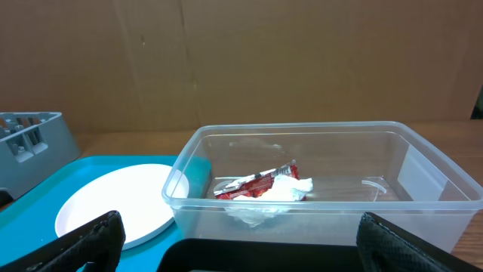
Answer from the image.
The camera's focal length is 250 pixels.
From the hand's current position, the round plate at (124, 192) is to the left.
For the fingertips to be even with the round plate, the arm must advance 260 mm.
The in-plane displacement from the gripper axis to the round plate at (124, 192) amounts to 195 mm left and 187 mm down.
